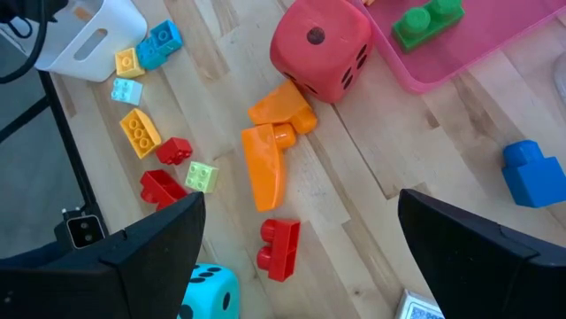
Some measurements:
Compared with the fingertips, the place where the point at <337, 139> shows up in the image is higher.
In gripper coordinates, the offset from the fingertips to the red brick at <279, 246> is 15 mm left, 143 mm down and 163 mm forward.
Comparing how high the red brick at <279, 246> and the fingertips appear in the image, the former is lower.
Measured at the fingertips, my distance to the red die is 202 mm.
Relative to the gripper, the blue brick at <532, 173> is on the right.
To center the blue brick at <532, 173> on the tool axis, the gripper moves 212 mm right and 45 mm down.
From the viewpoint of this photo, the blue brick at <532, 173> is 253 mm away.
